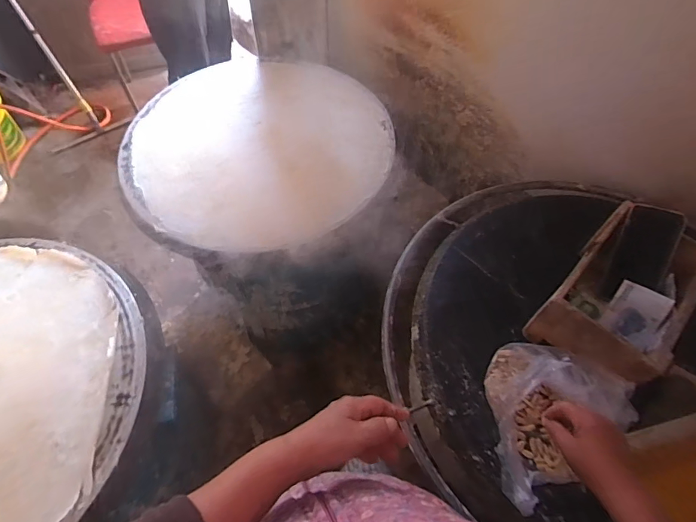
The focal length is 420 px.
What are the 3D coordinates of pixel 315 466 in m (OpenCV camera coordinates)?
(-0.030, 0.186, 0.389)

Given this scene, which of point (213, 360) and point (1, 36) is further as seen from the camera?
point (1, 36)

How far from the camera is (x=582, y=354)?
634mm

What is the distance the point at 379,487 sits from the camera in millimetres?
413

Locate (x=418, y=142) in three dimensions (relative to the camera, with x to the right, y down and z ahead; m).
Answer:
(0.244, -0.408, 1.447)

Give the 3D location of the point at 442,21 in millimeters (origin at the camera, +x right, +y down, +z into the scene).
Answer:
(248, -627, 1093)

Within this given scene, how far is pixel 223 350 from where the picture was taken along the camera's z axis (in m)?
1.330

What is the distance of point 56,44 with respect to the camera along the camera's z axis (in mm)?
2088

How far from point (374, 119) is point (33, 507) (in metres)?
0.998

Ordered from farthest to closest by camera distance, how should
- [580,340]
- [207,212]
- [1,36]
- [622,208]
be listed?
[1,36], [207,212], [622,208], [580,340]

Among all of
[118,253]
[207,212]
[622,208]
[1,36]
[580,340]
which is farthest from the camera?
[1,36]

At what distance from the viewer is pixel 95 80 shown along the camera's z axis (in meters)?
2.273

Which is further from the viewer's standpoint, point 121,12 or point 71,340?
point 121,12

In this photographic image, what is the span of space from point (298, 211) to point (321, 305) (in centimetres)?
71.2

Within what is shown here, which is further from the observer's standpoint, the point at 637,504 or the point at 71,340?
the point at 71,340

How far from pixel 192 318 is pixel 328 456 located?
1.149 m

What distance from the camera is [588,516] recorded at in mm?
582

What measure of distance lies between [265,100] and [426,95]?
55.5 centimetres

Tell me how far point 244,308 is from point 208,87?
604 mm

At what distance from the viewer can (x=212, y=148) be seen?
37.76 inches

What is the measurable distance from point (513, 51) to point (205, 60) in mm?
1178

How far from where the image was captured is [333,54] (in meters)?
1.485

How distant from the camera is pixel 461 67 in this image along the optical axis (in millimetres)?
1165
